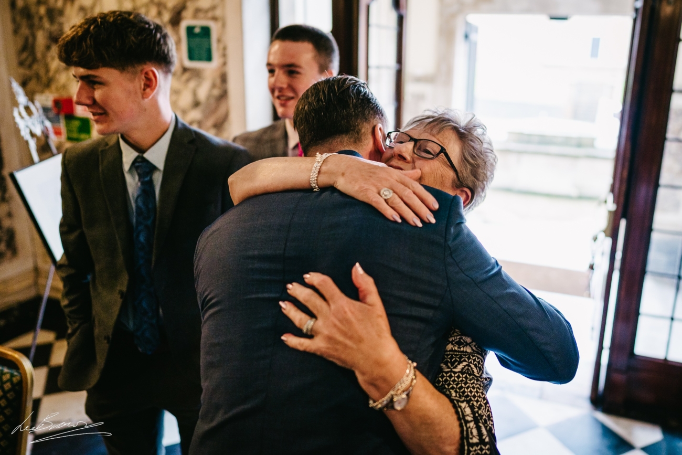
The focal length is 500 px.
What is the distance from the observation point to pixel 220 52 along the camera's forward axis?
10.3 feet

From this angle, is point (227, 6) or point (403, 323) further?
point (227, 6)

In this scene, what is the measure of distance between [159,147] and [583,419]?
2.94 meters

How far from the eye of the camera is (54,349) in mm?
3762

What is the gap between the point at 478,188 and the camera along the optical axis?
1.35 m

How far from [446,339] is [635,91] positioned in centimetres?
239

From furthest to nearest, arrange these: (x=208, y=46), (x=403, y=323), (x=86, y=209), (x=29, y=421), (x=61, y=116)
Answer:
(x=61, y=116)
(x=208, y=46)
(x=86, y=209)
(x=29, y=421)
(x=403, y=323)

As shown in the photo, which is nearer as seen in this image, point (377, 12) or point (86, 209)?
point (86, 209)

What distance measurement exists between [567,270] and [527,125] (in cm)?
799

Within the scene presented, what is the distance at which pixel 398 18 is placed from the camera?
3.41 metres

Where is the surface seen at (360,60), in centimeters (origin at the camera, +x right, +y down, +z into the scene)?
(12, -101, 302)

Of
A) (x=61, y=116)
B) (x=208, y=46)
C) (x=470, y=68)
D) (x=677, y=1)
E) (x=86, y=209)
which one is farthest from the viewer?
(x=470, y=68)

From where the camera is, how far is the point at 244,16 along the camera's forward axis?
302cm

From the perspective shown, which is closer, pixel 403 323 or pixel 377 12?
pixel 403 323

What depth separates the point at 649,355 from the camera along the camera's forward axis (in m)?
3.16

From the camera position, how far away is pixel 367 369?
0.97 meters

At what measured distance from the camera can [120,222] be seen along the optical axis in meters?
1.83

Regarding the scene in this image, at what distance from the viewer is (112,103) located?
175cm

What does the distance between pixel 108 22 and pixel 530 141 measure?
37.8 feet

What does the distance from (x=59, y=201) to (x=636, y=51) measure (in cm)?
328

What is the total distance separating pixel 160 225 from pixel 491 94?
45.5ft

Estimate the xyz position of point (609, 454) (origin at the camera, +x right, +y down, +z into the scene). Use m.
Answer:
(1.50, 1.27, 2.80)

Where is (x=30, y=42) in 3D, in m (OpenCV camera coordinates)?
(-2.35, -1.40, 3.80)
